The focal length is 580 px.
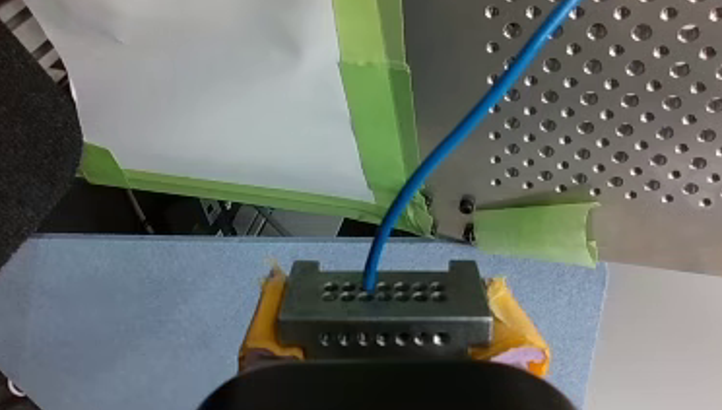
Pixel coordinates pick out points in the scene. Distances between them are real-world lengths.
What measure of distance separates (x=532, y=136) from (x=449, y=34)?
8.3 centimetres

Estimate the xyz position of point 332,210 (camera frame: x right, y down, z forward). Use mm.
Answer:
(-23, 5, 472)

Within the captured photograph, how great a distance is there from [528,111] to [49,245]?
0.413 meters

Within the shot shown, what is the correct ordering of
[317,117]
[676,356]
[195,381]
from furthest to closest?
[676,356]
[195,381]
[317,117]

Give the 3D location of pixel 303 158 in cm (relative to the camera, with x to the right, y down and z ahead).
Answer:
(-4.2, -3.4, 43.1)

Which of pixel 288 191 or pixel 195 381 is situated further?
pixel 195 381

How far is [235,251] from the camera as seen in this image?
0.477 m

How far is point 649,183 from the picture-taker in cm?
34.7

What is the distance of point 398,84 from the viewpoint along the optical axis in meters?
0.348

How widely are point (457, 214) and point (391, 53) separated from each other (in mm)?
137

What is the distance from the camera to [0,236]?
0.458m

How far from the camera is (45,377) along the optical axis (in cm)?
66.6

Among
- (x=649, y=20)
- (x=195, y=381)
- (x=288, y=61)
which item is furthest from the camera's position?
(x=195, y=381)

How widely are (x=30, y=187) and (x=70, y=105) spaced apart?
0.076 m

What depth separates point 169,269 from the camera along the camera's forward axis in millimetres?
503

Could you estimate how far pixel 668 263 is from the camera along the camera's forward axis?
0.386 metres

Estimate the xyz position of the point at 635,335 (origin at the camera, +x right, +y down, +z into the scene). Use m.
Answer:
(0.361, 0.171, 0.760)

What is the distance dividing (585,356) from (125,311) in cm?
41.8

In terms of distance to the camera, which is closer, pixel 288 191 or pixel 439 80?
pixel 439 80

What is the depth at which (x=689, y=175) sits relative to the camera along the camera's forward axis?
328 mm

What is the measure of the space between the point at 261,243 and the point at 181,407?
0.305 metres

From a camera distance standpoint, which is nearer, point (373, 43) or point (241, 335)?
point (373, 43)

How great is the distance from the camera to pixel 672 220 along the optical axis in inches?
14.05
